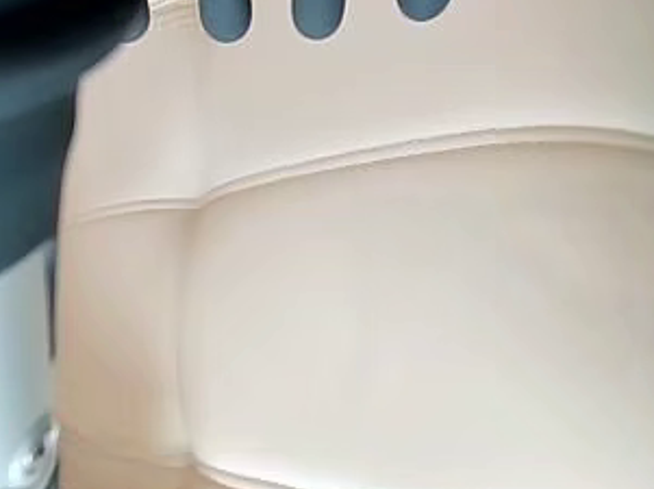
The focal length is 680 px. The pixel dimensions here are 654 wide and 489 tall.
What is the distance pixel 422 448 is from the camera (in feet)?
1.370

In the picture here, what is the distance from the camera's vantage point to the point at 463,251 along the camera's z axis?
16.61 inches

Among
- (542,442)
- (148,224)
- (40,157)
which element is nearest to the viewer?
(40,157)

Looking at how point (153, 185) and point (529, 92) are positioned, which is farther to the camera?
point (153, 185)

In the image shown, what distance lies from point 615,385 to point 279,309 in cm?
20.0

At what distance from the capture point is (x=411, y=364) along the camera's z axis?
1.401ft

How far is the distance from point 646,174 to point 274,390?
10.12 inches

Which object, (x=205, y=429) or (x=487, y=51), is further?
(x=205, y=429)

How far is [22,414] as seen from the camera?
0.237 ft

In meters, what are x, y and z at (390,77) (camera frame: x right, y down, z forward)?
(0.041, -0.110, 0.460)

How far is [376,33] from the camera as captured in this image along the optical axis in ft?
1.539

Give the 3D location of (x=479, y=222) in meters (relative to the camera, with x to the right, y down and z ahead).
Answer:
(0.084, -0.013, 0.422)

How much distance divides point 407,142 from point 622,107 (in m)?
0.117

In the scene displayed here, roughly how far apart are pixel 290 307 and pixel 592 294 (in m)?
0.181

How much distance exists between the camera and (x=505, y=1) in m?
0.436

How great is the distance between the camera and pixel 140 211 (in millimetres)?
616

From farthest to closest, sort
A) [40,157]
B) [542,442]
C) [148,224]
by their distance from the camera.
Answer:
[148,224], [542,442], [40,157]

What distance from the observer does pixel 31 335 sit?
0.067m

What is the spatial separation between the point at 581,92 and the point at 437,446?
0.215 meters

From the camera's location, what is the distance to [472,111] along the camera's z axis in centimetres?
43.3

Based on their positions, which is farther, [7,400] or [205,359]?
[205,359]

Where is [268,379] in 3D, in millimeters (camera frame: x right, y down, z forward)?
(-42, 92, 486)

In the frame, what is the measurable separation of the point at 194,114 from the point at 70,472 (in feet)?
1.149
